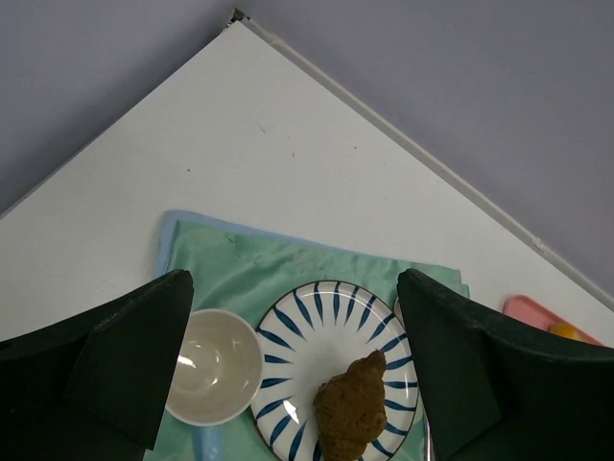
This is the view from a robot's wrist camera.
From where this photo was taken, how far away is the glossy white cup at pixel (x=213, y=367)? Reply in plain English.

The distance between the lens and the glossy white cup at pixel (x=213, y=367) is 0.338 metres.

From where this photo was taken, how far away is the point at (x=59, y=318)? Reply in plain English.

The distance between the lens and the point at (x=59, y=318) is 0.331 metres.

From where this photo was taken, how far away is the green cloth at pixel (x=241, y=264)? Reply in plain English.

The distance between the lens and the green cloth at pixel (x=241, y=264) is 0.404 metres.

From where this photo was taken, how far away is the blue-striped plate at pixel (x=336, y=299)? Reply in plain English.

The distance between the lens and the blue-striped plate at pixel (x=336, y=299) is 0.431 metres.

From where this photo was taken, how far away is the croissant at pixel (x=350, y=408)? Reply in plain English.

The distance between the lens and the croissant at pixel (x=350, y=408) is 0.341 metres.

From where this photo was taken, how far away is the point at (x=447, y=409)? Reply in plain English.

The distance between the lens and the point at (x=447, y=409) is 0.102 metres.

